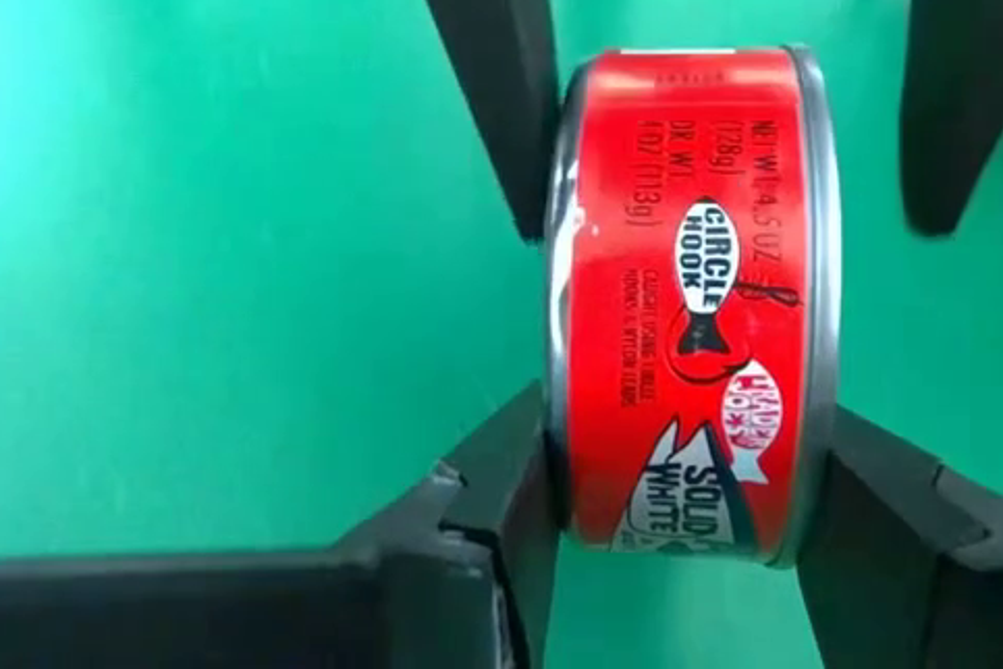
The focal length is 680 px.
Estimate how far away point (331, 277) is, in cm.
19.0
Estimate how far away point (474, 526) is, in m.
0.061
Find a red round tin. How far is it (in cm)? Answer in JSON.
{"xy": [682, 296], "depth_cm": 7.9}
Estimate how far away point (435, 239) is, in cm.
20.0
